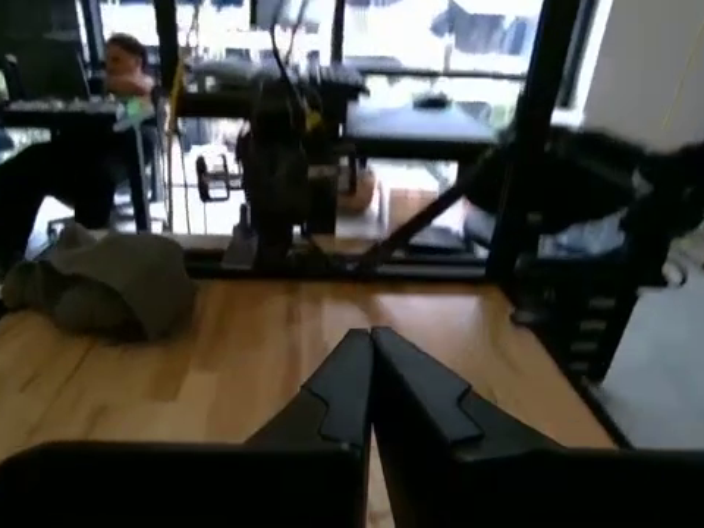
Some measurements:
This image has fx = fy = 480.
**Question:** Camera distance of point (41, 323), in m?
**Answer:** 0.595 m

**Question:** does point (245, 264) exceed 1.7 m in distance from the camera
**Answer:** no

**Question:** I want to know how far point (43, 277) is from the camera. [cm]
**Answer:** 59.3 cm

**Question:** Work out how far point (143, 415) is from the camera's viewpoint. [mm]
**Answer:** 471 mm

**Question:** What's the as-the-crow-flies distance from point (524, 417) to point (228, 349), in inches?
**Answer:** 13.9 in

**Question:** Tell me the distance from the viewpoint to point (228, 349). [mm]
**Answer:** 586 mm

